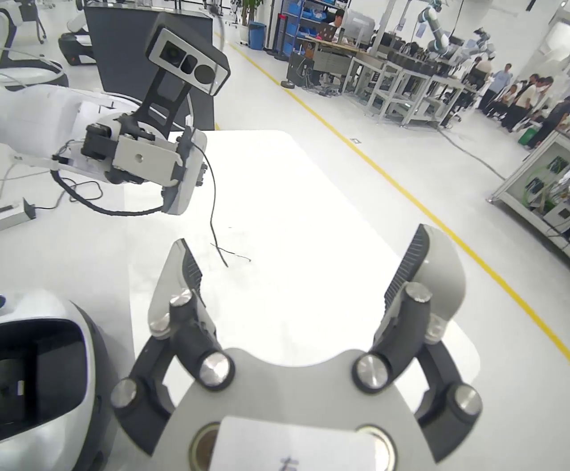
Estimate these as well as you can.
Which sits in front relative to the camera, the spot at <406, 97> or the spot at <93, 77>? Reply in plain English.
Going with the spot at <93, 77>.

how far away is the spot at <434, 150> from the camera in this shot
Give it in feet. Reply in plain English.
About 11.2 ft.

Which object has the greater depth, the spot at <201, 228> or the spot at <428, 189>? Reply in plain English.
The spot at <428, 189> is further.

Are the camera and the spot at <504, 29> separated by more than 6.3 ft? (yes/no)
Yes.

